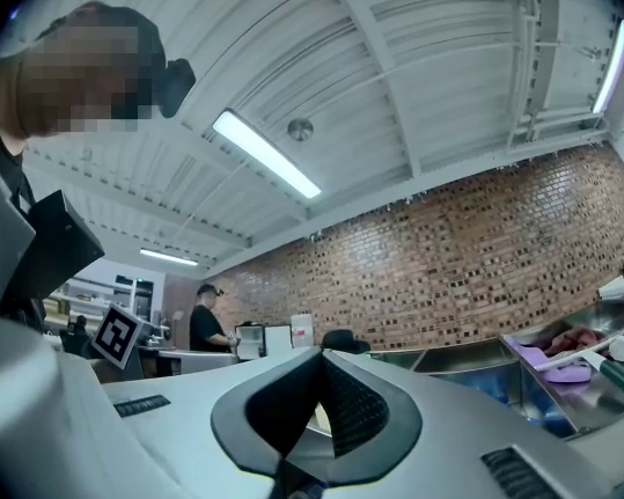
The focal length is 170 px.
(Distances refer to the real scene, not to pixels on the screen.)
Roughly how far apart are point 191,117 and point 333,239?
11.155 feet

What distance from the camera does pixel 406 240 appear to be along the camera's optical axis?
3.058 m

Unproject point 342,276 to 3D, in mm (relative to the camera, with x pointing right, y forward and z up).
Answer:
(617, 3534, -548)

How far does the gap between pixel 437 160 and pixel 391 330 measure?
364.3cm

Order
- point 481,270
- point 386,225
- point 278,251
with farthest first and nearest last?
point 278,251 → point 386,225 → point 481,270

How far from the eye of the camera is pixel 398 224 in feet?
10.595

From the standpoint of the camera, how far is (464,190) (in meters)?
2.692

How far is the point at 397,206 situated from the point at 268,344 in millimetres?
3963

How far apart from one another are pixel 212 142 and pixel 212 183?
95.1cm

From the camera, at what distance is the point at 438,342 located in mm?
2260

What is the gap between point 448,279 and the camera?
247.8 centimetres

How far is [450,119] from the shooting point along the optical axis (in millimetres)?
2260

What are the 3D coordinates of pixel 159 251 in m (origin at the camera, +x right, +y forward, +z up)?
(-5.228, 4.945, -0.003)

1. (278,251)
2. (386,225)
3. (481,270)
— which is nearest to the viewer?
(481,270)

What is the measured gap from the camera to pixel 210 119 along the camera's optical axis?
6.662 ft

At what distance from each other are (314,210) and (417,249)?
2.551m

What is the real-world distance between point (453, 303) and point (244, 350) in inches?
167.94

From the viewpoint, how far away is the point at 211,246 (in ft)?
17.454

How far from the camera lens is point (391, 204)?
3423 millimetres

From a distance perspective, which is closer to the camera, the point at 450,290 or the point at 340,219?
the point at 450,290

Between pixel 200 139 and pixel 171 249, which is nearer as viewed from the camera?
pixel 200 139

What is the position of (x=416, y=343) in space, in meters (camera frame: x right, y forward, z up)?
(1.754, 2.439, -1.563)

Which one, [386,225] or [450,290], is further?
[386,225]
